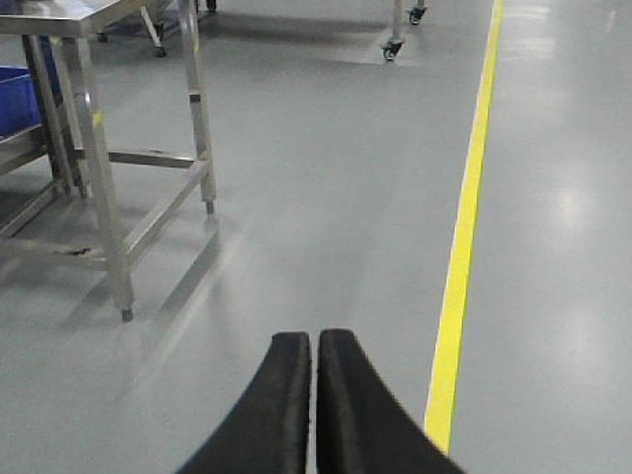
please estimate depth for the spot at pixel (21, 335)
Answer in meters. Roughly is fine. Tell me briefly.
About 1.7 meters.
Tell me the distance from the viewpoint to the spot at pixel (392, 331). Answer in meters. Roughly is fine. Tell me briefly.
The spot at pixel (392, 331) sits about 1.7 meters away.
Roughly how much farther back than the spot at pixel (418, 459) is the spot at pixel (113, 368)? Answer in meters. Roughly is fine. Tell me briefly.
The gap is 1.5 meters.
Can you tell me which is farther away, the spot at pixel (404, 441) or the spot at pixel (161, 433)? Tell me briefly.
That's the spot at pixel (161, 433).
How far off is the spot at pixel (302, 460) from whoever took this picture? Answer in meters. Roughly is fine. Tell me briefly.
That's 0.1 meters.
How far is the spot at pixel (302, 460) away from the spot at pixel (21, 335)? Answer in meters. Roughly is fine. Tell me briefly.
1.8 meters
